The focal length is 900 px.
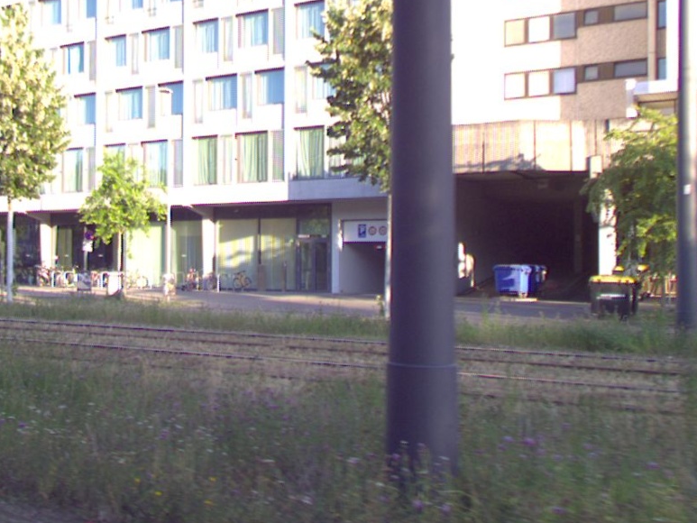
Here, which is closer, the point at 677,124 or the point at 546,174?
the point at 677,124

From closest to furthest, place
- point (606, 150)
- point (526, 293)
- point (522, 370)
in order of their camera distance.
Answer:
point (522, 370)
point (606, 150)
point (526, 293)

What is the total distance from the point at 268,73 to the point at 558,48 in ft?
51.3

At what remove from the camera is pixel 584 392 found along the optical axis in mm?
7350

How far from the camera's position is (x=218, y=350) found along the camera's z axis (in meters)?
12.7

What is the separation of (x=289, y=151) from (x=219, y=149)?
3.88 meters

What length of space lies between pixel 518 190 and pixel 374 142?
3008 cm

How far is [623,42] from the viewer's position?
46.8 meters

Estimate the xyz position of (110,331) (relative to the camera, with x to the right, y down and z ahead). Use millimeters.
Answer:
(-4272, 1225, 15718)

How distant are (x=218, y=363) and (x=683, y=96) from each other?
866 cm

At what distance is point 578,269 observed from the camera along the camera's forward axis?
156 ft

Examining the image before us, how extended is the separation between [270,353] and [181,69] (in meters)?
33.8

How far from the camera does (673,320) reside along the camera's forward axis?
14.0 meters

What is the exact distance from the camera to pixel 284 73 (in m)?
41.3

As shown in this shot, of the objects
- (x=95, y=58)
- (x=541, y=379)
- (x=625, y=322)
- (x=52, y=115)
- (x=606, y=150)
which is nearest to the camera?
(x=541, y=379)

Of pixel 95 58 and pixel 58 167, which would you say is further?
pixel 95 58

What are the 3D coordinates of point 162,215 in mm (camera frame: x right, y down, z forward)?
(-8112, -1941, 38548)

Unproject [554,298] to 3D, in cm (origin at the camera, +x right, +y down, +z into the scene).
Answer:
(863, 151, 4084)

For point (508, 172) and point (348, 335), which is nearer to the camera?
point (348, 335)

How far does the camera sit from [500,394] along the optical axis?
29.4 feet

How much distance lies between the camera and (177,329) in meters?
16.8

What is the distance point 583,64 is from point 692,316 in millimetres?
35138

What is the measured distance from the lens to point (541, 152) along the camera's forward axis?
34157mm
